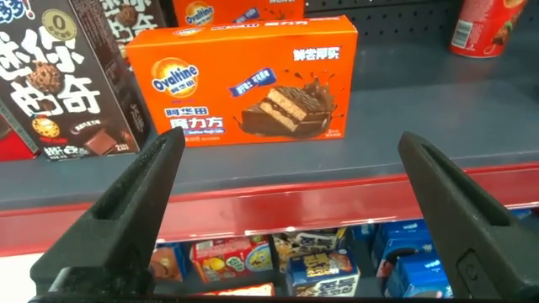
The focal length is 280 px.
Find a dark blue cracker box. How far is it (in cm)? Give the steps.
Location: (322, 273)
Endpoints: (286, 273), (360, 273)
Size in pixels = 360 - 286 = 74 px
Real size ≈ 11.3 cm
Distance = focal length × real size / size in pixels = 280 × 11.3 / 74 = 42.8 cm
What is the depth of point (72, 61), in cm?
20.6
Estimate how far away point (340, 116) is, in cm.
24.5
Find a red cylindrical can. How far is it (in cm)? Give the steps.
Location: (489, 16)
Endpoints: (459, 16), (509, 32)
Size in pixels = √((509 - 459)² + (32 - 16)²) = 52 px
Real size ≈ 6.7 cm
Distance = focal length × real size / size in pixels = 280 × 6.7 / 52 = 36.1 cm
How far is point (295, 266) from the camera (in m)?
0.438
